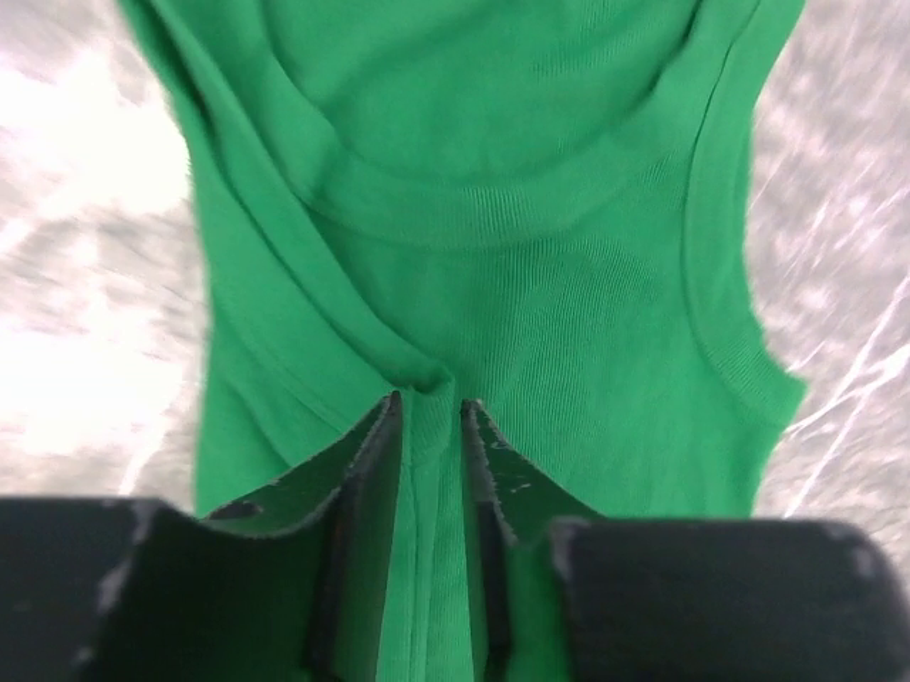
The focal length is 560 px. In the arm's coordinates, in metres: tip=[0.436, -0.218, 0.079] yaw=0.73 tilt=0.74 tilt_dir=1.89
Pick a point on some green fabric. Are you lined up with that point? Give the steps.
Green fabric: pixel (462, 198)
Where the gripper would land if lowered vertically: (382, 358)
Offset right in the image: about 0.031 m
Offset up in the image: about 0.058 m
Image right, in the arm's axes = (cos(yaw), sin(yaw)) = (cos(0.73), sin(0.73)) = (0.745, 0.667)
Image up, in the arm's axes = (-sin(yaw), cos(yaw)) = (-0.667, 0.745)
Move = offset right * image right + offset up * image up = 0.031 * (0.745, 0.667) + 0.058 * (-0.667, 0.745) = (-0.016, 0.064) m
Target = tip + move = (0.436, -0.218) + (-0.016, 0.064) = (0.420, -0.154) m
Length of the move = sqrt((-0.016)^2 + 0.064^2) = 0.066 m
Lined up (within 0.02 m)? 0.066 >= 0.02, so no
